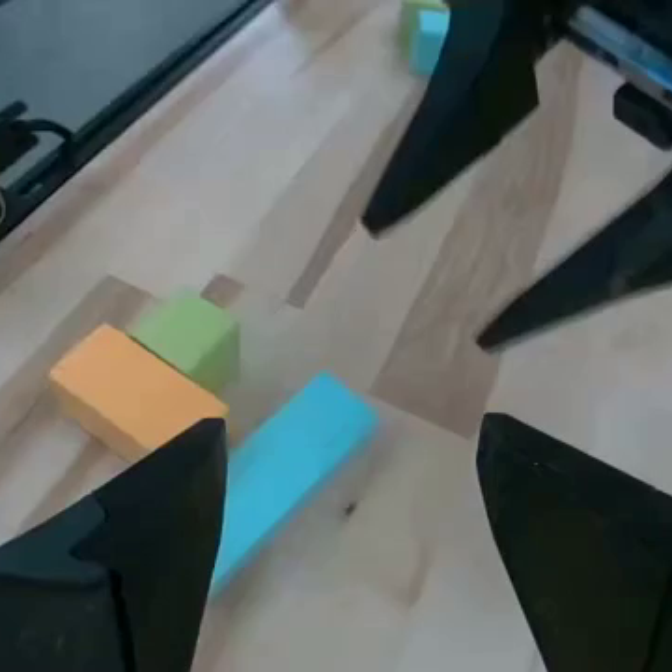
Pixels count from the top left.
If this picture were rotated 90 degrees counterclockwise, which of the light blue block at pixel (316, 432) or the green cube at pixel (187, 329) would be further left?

the green cube

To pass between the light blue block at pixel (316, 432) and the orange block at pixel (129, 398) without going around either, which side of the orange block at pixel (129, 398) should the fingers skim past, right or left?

right

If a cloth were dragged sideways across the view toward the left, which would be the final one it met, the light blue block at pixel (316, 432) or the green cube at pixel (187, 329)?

the green cube

